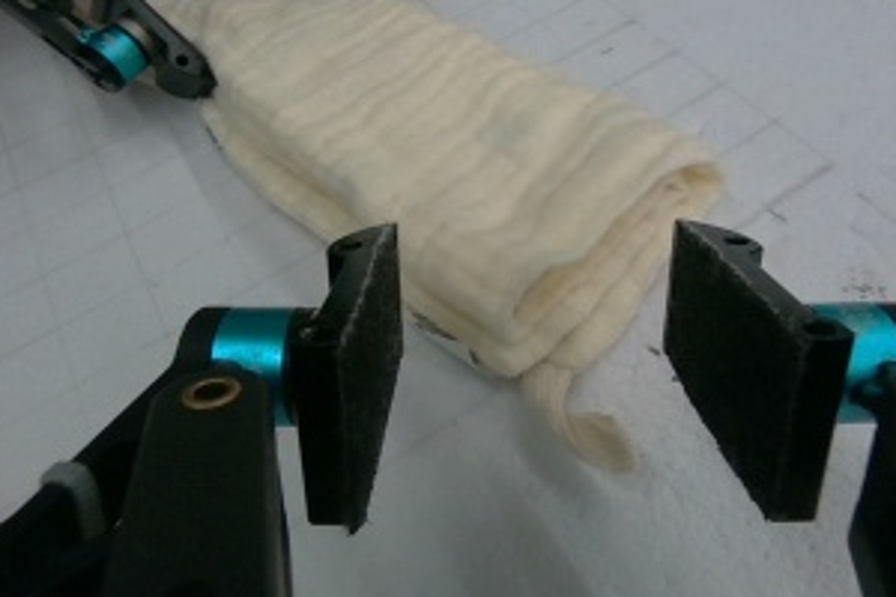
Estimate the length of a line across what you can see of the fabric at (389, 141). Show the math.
Actual span ≈ 7.1 cm
Edges: (318, 231), (476, 33)
Span in pixels = sqrt((476 - 318)^2 + (231 - 33)^2) = 253 px
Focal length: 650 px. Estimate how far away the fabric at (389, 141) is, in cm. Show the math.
Depth = focal length * actual span / span in pixels = 650 * 7.1 / 253 = 18.2 cm
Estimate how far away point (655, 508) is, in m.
0.126
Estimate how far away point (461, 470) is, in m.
0.135
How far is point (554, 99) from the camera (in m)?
0.166
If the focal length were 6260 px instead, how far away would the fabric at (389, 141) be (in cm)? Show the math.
Depth = focal length * actual span / span in pixels = 6260 * 7.1 / 253 = 175.7 cm
